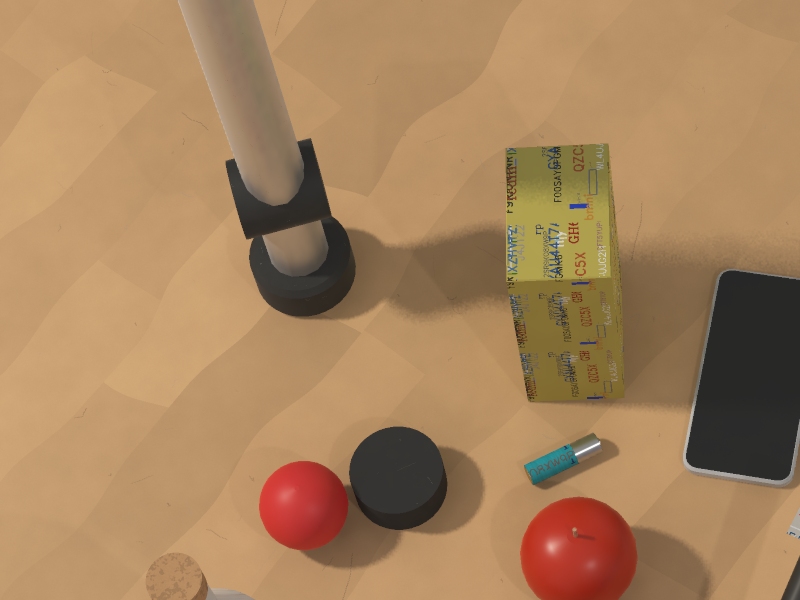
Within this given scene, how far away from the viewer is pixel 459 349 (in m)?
1.78

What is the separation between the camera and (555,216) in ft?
5.31

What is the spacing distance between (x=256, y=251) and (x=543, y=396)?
0.21 meters

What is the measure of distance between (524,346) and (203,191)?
295 millimetres

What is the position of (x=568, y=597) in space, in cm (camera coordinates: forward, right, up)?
(164.4, 10.3, -18.2)

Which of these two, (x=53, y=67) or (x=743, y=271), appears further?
(x=53, y=67)

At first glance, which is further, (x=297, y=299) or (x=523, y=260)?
(x=297, y=299)

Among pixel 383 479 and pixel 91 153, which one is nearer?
pixel 383 479

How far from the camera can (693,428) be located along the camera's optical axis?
1727mm

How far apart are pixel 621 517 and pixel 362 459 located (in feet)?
0.57

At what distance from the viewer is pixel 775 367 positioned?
1.74 metres

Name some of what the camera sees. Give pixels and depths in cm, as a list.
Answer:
- cap (398, 478): 171.4 cm
- box (565, 271): 160.2 cm

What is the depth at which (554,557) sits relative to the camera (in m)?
1.64

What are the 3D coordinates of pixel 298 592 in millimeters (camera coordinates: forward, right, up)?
(1717, -65, -186)

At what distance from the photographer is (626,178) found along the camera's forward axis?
1.82 m

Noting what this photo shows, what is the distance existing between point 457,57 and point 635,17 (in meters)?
0.13

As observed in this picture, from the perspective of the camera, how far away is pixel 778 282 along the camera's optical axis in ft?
5.79

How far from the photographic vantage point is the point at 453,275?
180.6cm
